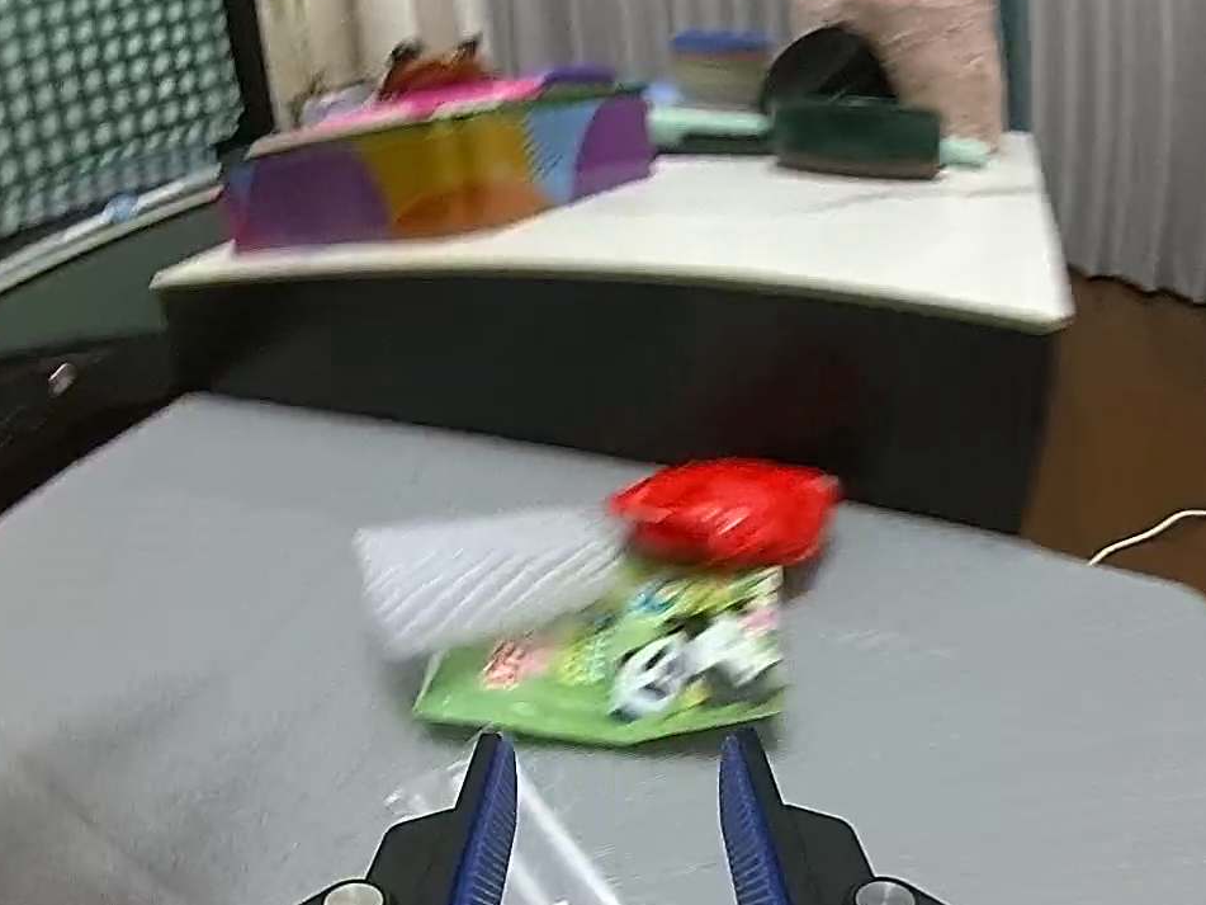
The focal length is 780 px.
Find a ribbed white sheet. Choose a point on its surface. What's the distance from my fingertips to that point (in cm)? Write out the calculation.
Where the fingertips would meet: pixel (620, 785), depth ≈ 12.9 cm
Ribbed white sheet: pixel (477, 579), depth ≈ 25.6 cm
Forward = object depth - fingertip depth = 25.6 - 12.9 = 12.7 cm
Right of the fingertips ≈ -4.6 cm
Down from the fingertips ≈ -3.4 cm
Distance = √(forward² + right² + down²) = √(12.7² + (-4.6)² + (-3.4)²) = 13.9 cm
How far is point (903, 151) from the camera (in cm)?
50.5
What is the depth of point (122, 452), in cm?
48.2
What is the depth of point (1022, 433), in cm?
27.9
